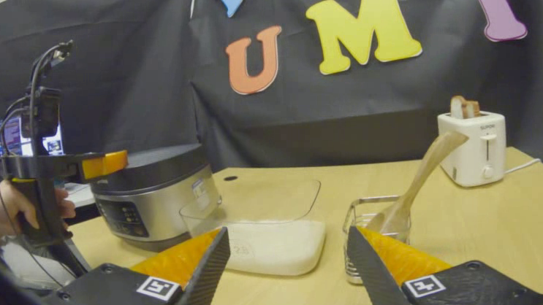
### Is the toaster seen at (472,147) farther from the camera than the wooden spoon seen at (419,177)?
a: No b: Yes
b

### Is point (362,107) farther from the camera than point (100,188)?
a: Yes b: No
a

### Is point (257,277) farther from the camera than point (295,63)?
a: Yes b: No
b

### Is point (294,117) farther from the camera than point (438,201)?
a: No b: Yes
b

### distance from the wooden spoon seen at (419,177) to the toaster seen at (472,147)?
a: 30.1 cm b: 52.2 cm
a

### Could you tell me how far apart point (295,63) and point (294,117) really are?
a: 23.4 cm b: 13.6 cm
a

